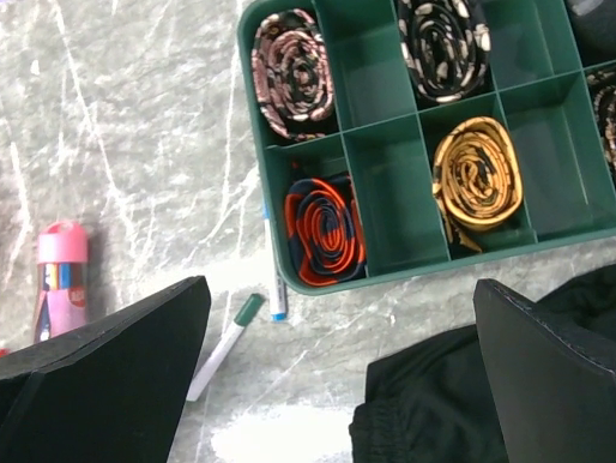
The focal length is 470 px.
The sideways correction needed to align the end effector with the green tray seen at (394, 203) is 1.5 inches to the right.
The remaining forward travel before the fingers are even with the green tray seen at (394, 203) is 8.0 inches.
